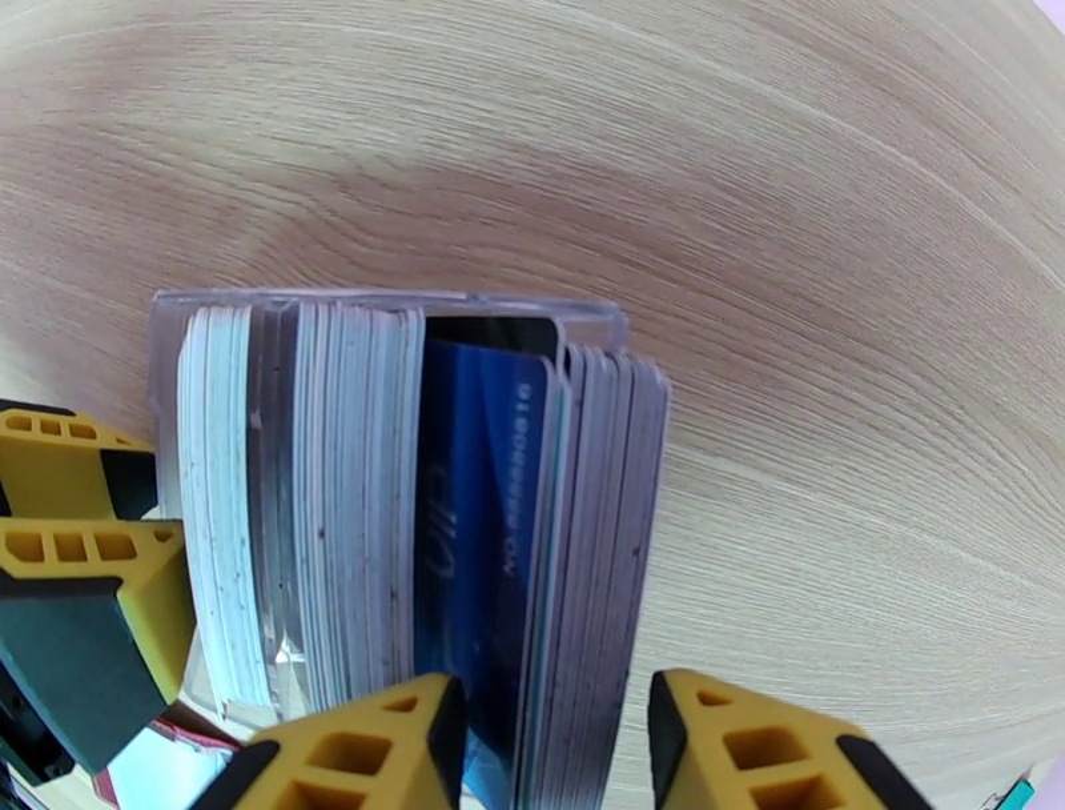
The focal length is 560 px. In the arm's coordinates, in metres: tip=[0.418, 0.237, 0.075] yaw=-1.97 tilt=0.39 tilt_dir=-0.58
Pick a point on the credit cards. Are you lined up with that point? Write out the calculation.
Credit cards: pixel (486, 532)
Where the gripper would land: (563, 697)
Gap right in the picture: about -0.012 m
Gap up in the picture: about 0.033 m
Picture right, in the arm's axes = (cos(yaw), sin(yaw)) = (cos(-1.97), sin(-1.97)) = (-0.389, -0.921)
Picture up, in the arm's axes = (-sin(yaw), cos(yaw)) = (0.921, -0.389)
Move = gap right * picture right + gap up * picture up = -0.012 * (-0.389, -0.921) + 0.033 * (0.921, -0.389) = (0.035, -0.002) m
New position = tip + move = (0.418, 0.237) + (0.035, -0.002) = (0.453, 0.235) m
Distance to move = sqrt(0.035^2 + (-0.002)^2) = 0.035 m
Lined up (within 0.02 m)? 0.035 >= 0.02, so no
